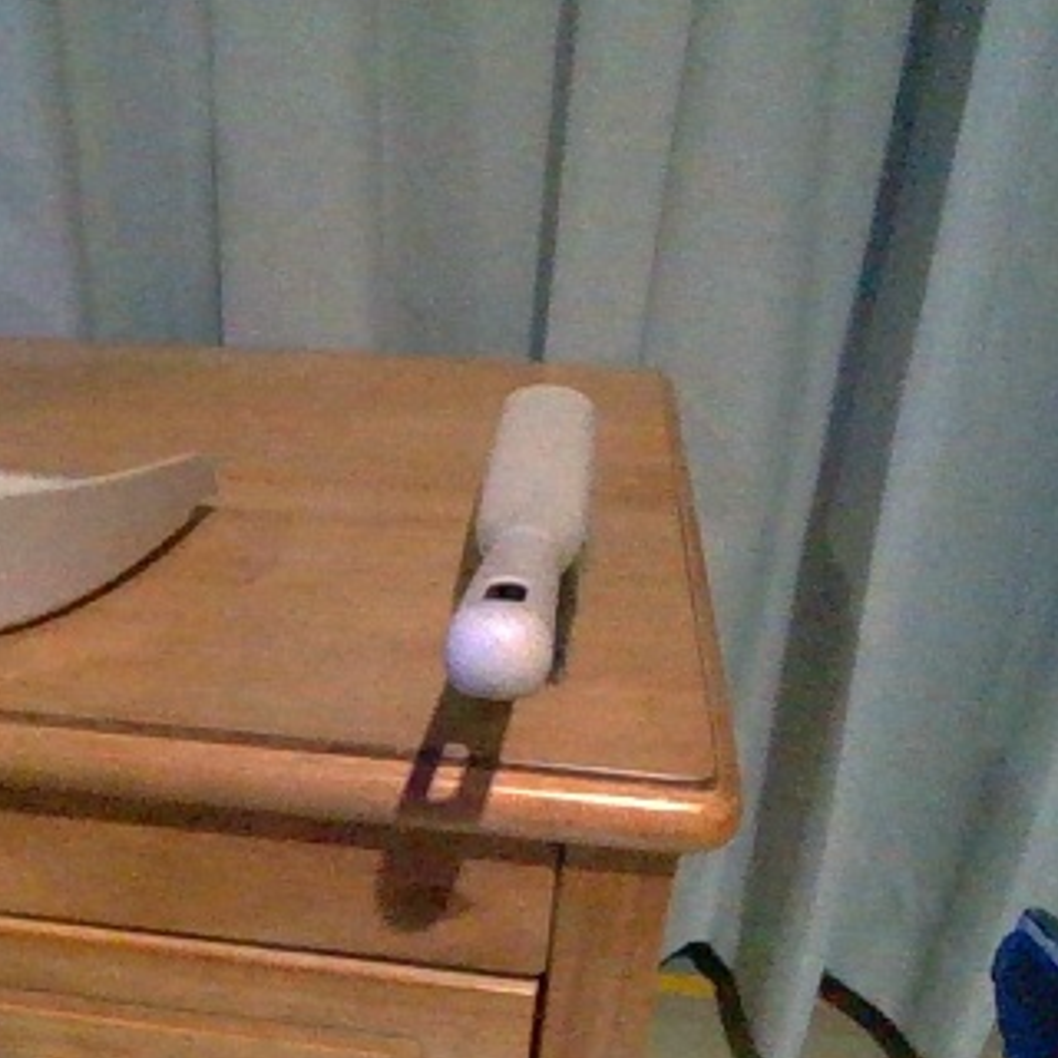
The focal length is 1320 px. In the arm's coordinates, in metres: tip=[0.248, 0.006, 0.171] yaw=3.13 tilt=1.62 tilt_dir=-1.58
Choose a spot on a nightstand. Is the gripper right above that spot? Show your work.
Nightstand: pixel (279, 649)
Where the gripper would land: below the image
Offset right in the image ≈ -0.036 m
Offset up in the image ≈ 0.330 m
Image right, in the arm's axes = (cos(yaw), sin(yaw)) = (cos(3.13), sin(3.13)) = (-1.000, 0.012)
Image up, in the arm's axes = (-sin(yaw), cos(yaw)) = (-0.012, -1.000)
Move = offset right · image right + offset up · image up = -0.036 · (-1.000, 0.012) + 0.330 · (-0.012, -1.000) = (0.032, -0.330) m
Goal = tip + move = (0.248, 0.006) + (0.032, -0.330) = (0.280, -0.324) m
Distance to move = √(0.032² + (-0.330)²) = 0.332 m
Lined up (within 0.02 m)? 0.332 ≥ 0.02, so no
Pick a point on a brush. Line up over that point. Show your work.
Brush: pixel (527, 533)
Where the gripper would land: below the image
Offset right in the image ≈ 0.045 m
Offset up in the image ≈ 0.307 m
Image right, in the arm's axes = (cos(yaw), sin(yaw)) = (cos(3.13), sin(3.13)) = (-1.000, 0.012)
Image up, in the arm's axes = (-sin(yaw), cos(yaw)) = (-0.012, -1.000)
Move = offset right · image right + offset up · image up = 0.045 · (-1.000, 0.012) + 0.307 · (-0.012, -1.000) = (-0.049, -0.306) m
Goal = tip + move = (0.248, 0.006) + (-0.049, -0.306) = (0.199, -0.300) m
Distance to move = √((-0.049)² + (-0.306)²) = 0.310 m
Already lined up (within 0.02 m)? 0.310 ≥ 0.02, so no
